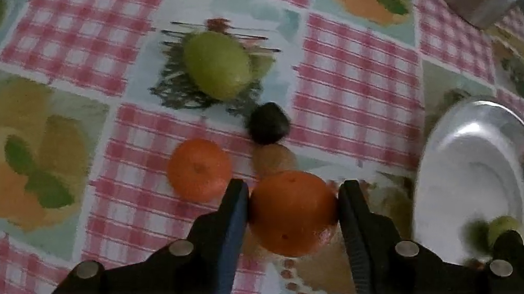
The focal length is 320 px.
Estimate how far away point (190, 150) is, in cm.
17.7
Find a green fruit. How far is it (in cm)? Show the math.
Position in the image: (219, 64)
Edge pixels: (192, 36), (242, 89)
Span in pixels = √((242 − 192)² + (89 − 36)²) = 73 px
True span ≈ 4.9 cm
Depth = focal length × true span ÷ span in pixels = 320 × 4.9 ÷ 73 = 21.5 cm
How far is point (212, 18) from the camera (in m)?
0.246
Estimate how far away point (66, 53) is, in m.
0.198
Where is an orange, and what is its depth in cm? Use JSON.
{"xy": [291, 205], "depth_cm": 10.9}
